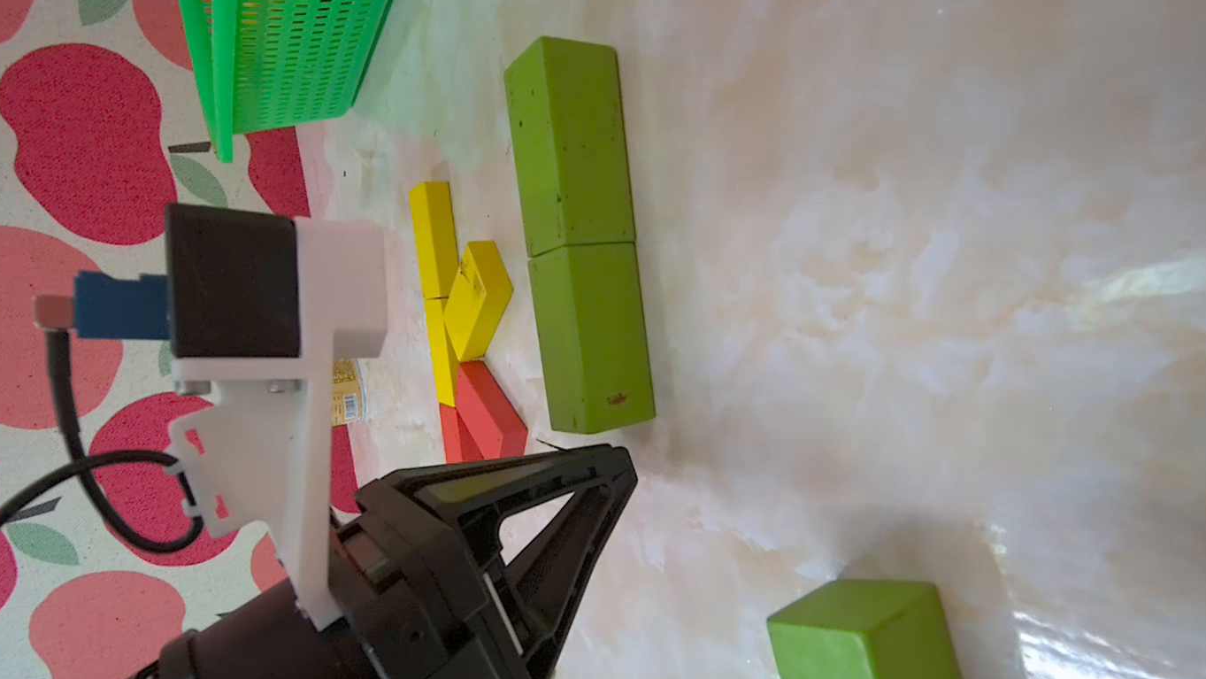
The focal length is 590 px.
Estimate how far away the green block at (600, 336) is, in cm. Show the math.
Physical size ≈ 3.9 cm
Opposite edges: (540, 345), (645, 331)
Size in the image = √((645 - 540)² + (345 - 331)²) = 106 px
Distance from the camera = focal length · physical size / size in the image = 590 · 3.9 / 106 = 21.7 cm
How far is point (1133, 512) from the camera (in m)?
0.112
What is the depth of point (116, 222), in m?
0.630
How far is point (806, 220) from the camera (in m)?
0.157
